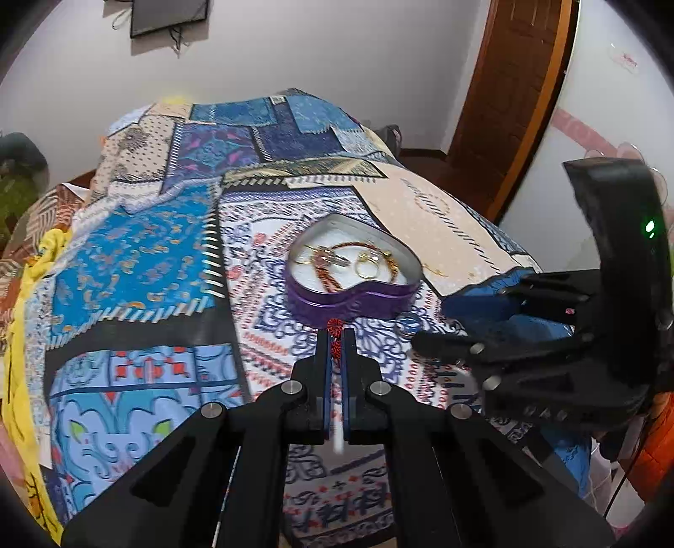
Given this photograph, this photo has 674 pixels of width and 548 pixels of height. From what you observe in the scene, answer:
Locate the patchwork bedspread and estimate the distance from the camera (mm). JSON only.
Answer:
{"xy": [139, 253], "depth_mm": 198}

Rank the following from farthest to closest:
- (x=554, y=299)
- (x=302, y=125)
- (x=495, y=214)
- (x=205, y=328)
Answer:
(x=495, y=214) → (x=302, y=125) → (x=205, y=328) → (x=554, y=299)

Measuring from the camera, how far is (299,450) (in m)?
0.120

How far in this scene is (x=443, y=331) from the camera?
0.180m

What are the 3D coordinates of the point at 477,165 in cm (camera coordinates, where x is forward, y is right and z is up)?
(168.1, 108.9, 82.7)

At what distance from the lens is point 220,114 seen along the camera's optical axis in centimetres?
59.3

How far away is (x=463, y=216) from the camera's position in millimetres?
330

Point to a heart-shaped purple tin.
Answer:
(352, 276)

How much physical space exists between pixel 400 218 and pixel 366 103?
61.60 inches

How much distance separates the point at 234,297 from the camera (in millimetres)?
188

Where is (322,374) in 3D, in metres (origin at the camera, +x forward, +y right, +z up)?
(0.085, -0.005, -0.036)

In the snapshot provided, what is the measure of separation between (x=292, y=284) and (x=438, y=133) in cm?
228.6

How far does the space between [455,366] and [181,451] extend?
0.167 meters

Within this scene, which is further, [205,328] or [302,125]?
[302,125]

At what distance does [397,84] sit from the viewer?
1402mm

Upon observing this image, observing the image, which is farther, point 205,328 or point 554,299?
point 205,328

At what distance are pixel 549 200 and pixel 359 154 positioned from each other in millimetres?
896

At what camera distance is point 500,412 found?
0.262ft

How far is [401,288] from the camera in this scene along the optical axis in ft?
0.551
